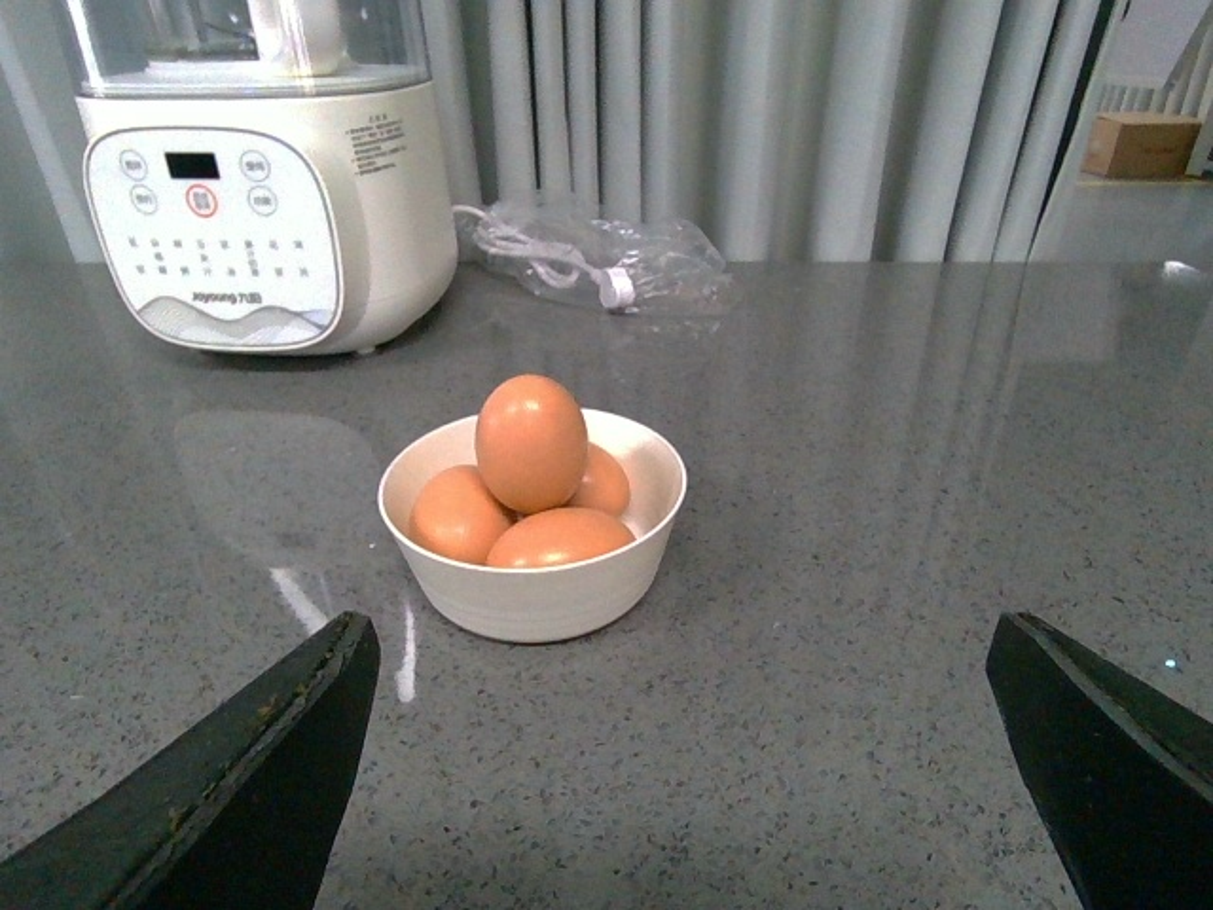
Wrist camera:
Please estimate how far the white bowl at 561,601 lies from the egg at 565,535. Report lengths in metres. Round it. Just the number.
0.02
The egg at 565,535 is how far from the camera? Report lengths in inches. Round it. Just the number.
10
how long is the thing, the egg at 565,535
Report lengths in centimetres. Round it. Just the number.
5
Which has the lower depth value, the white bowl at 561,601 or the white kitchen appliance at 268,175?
white bowl
